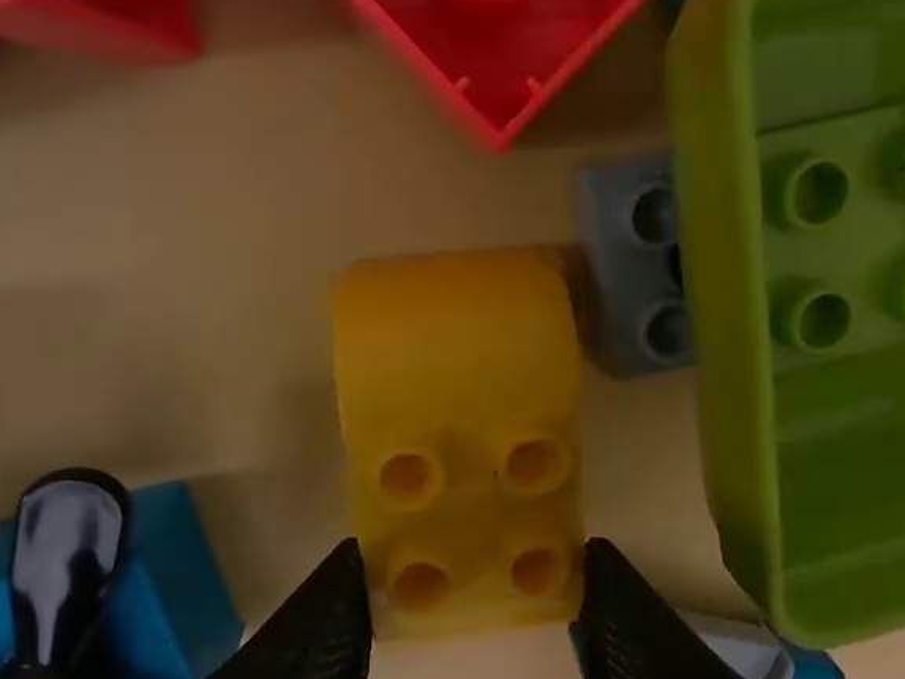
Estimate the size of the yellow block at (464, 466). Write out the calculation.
True span ≈ 5.2 cm
Edge pixels: (448, 254), (478, 629)
Span in pixels = √((478 − 448)² + (629 − 254)²) = 376 px
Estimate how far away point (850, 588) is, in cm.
7.6
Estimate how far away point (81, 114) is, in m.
0.09
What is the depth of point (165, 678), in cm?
8.9
